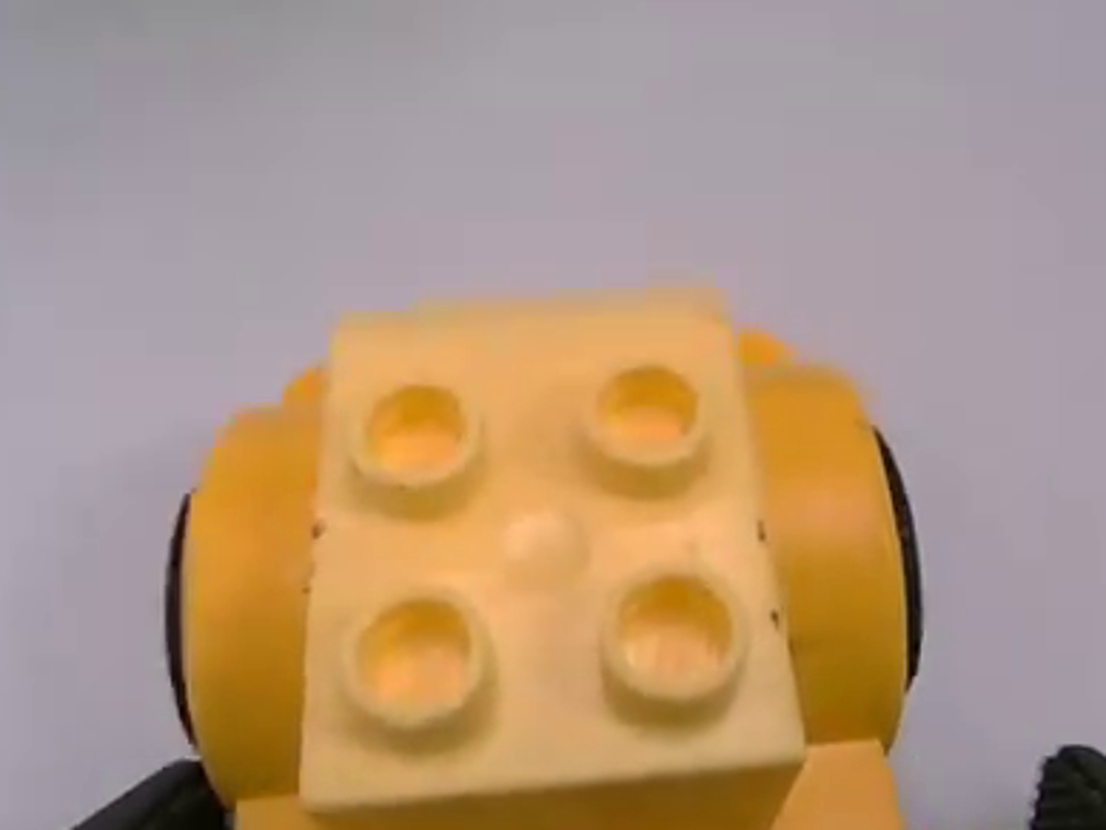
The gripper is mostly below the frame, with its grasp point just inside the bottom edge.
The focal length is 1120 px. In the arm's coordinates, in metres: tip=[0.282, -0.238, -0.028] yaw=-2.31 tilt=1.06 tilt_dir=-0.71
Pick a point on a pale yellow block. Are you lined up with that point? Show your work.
Pale yellow block: at (537, 546)
Spot straight below the gripper: (631, 817)
Error right in the picture ≈ -0.005 m
Error up in the picture ≈ 0.009 m
Picture right, in the arm's axes = (cos(yaw), sin(yaw)) = (cos(-2.31), sin(-2.31)) = (-0.674, -0.739)
Picture up, in the arm's axes = (-sin(yaw), cos(yaw)) = (0.739, -0.674)
Move = error right * picture right + error up * picture up = -0.005 * (-0.674, -0.739) + 0.009 * (0.739, -0.674) = (0.010, -0.002) m
Goal = tip + move = (0.282, -0.238) + (0.010, -0.002) = (0.292, -0.240) m
Length of the move = sqrt(0.010^2 + (-0.002)^2) = 0.010 m
Lined up (within 0.02 m)? 0.010 < 0.02, so yes
